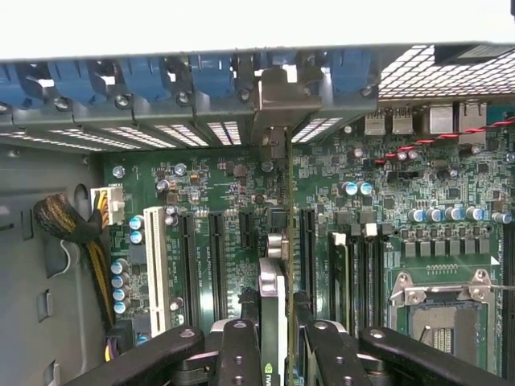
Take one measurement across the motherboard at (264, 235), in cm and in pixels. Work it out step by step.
True size ~ 27.5 cm
Edge pixels: (111, 226), (503, 251)
Size in pixels = sqrt((503 - 111)**2 + (251 - 226)**2) = 393 px
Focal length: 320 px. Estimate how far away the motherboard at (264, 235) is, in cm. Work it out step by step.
Depth = focal length * true size / size in pixels = 320 * 27.5 / 393 = 22.4 cm
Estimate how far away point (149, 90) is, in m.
0.096
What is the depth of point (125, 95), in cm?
10.4
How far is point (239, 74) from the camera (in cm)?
10.5
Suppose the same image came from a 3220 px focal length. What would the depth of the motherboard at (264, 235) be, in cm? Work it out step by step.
Depth = focal length * true size / size in pixels = 3220 * 27.5 / 393 = 225.3 cm
